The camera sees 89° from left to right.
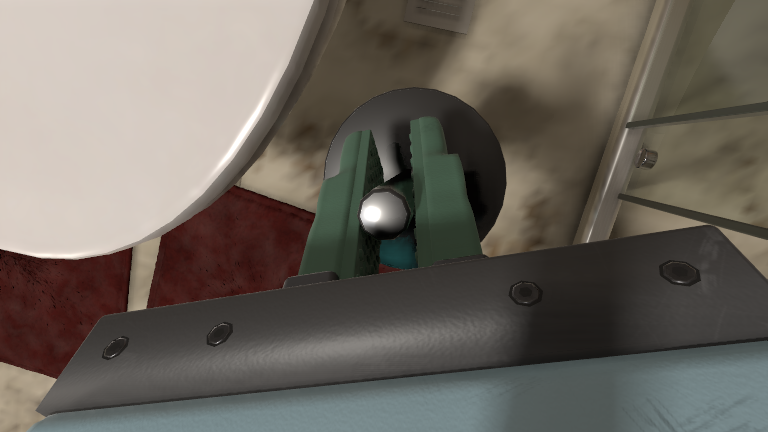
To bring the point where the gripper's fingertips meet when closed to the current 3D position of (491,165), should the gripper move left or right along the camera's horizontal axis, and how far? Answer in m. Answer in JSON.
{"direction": "right", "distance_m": 0.045}

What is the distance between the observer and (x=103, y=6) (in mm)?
216

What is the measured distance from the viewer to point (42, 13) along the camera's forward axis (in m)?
0.22

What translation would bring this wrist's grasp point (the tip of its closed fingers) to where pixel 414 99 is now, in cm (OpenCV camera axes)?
(0.9, -2.8, 3.2)

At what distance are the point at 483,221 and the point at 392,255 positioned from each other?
0.154 ft

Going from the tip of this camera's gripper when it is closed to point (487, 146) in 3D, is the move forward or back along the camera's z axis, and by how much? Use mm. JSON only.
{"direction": "forward", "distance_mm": 31}

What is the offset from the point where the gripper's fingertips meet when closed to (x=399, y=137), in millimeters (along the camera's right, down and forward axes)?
(3, -11, 36)

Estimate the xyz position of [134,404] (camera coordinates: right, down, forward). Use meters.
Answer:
(-0.039, 0.029, 0.062)

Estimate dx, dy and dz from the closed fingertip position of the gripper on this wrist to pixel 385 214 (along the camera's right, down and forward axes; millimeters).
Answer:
(-4, 26, -53)

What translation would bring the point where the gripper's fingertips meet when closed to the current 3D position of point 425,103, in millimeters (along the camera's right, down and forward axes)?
(14, -26, 31)

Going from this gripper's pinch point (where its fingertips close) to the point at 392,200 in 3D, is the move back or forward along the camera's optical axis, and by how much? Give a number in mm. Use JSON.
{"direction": "back", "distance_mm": 54}

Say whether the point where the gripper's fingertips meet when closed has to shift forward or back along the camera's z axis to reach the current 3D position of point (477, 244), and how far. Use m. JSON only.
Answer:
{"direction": "back", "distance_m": 0.064}

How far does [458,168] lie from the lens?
0.11 meters

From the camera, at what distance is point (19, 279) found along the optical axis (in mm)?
791

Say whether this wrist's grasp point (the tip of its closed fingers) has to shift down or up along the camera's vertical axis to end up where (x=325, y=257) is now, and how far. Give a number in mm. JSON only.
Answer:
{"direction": "down", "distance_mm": 36}

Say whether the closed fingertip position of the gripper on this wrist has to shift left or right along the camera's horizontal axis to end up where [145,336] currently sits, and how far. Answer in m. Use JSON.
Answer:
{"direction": "left", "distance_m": 0.048}

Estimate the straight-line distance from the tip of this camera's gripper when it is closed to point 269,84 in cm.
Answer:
9.9

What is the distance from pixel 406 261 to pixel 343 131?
0.07m

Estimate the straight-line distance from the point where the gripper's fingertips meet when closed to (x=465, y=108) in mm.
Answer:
49

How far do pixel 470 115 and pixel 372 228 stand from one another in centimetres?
10.4
